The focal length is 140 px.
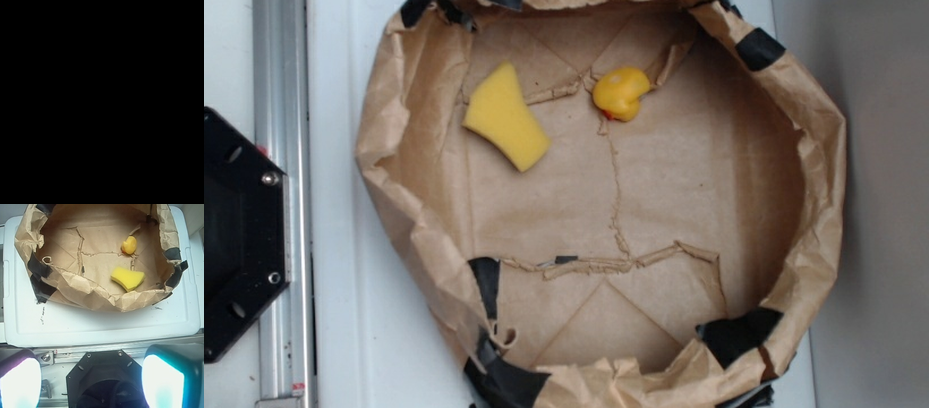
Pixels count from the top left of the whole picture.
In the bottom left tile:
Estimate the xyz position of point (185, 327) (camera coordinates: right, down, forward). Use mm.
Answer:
(188, 49, 322)

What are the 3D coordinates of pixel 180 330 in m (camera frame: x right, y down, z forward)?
(0.176, 0.055, 0.321)

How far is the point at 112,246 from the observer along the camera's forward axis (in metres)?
0.312

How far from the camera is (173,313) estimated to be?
1.066 ft

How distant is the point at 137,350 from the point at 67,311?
17.7 centimetres

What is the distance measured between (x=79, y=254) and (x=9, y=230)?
18.7cm

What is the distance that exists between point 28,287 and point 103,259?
17.8 centimetres

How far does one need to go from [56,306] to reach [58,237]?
0.515ft

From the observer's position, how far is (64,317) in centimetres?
30.0

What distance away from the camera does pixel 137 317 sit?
31.5cm

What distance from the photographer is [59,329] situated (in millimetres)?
297

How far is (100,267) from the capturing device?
1.009ft

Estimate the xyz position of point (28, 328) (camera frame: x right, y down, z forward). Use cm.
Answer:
(-16.1, 5.0, 29.1)

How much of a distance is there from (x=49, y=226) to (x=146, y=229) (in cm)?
21.9

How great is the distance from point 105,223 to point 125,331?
0.802 ft

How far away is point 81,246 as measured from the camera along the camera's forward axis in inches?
12.21

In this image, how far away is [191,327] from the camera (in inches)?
12.74

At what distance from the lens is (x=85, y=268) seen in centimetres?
30.6
